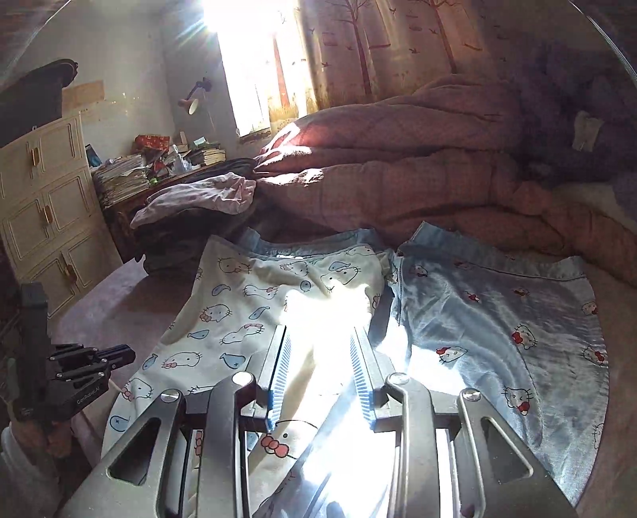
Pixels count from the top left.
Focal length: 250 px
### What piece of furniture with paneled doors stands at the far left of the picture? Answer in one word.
Cabinet

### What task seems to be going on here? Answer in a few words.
Handling or folding clothes

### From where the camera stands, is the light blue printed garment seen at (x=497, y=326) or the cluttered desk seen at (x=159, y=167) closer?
the light blue printed garment

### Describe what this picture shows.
Gripper jaws reach over two garments with cartoon cat prints laid out on a bed, with rumpled pink bedding, a bright window and a cluttered desk behind them.

